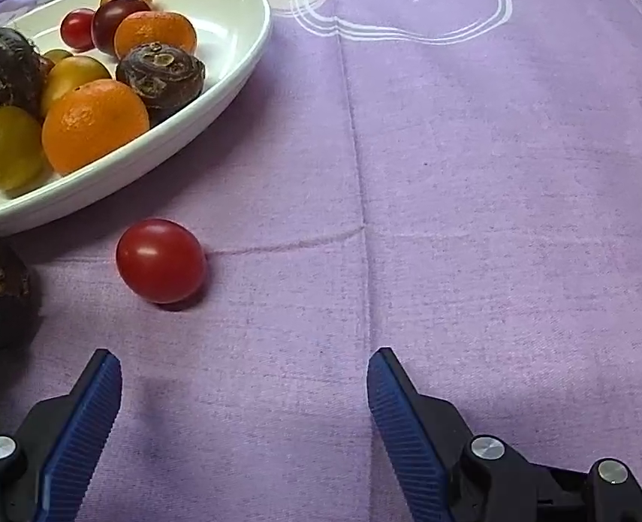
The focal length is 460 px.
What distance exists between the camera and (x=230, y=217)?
17.3 cm

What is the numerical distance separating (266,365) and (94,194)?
8.9cm

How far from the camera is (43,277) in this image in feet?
0.529

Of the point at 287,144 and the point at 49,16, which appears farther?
the point at 49,16

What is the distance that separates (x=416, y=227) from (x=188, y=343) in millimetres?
87

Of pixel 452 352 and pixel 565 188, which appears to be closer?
pixel 452 352

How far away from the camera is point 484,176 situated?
17.0 cm

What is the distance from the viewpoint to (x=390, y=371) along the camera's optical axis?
110mm

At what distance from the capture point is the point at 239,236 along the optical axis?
0.167 metres

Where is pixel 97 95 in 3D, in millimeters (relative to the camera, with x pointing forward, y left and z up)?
(154, 84, 63)

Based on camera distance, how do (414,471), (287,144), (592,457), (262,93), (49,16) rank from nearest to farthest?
(414,471), (592,457), (287,144), (262,93), (49,16)

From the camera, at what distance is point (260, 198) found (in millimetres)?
177

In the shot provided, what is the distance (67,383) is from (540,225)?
174 mm

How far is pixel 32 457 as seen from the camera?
0.069 m

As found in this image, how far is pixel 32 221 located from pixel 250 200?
0.085 m

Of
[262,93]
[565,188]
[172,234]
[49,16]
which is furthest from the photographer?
[49,16]

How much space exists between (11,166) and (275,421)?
15.2cm

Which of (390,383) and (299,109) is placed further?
(299,109)

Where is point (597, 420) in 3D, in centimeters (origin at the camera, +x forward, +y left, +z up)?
(11.4, -8.3, -4.7)

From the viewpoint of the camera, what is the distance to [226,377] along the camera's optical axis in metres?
0.136

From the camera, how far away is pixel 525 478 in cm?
7.2

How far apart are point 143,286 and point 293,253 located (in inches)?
2.07

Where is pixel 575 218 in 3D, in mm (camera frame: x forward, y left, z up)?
(155, -97, 15)
